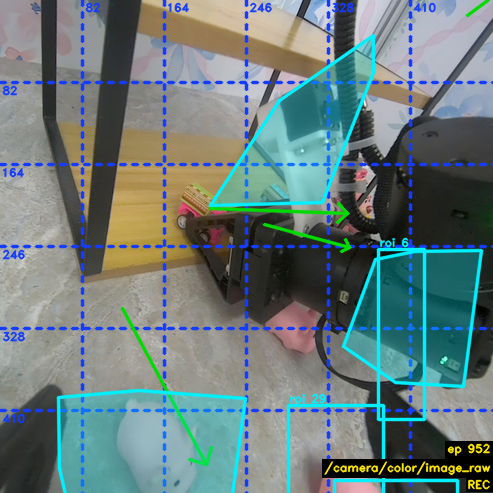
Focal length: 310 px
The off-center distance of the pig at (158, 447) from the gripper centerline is 0.03 m to the left.
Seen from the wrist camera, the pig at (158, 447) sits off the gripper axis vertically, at 0.08 m down.
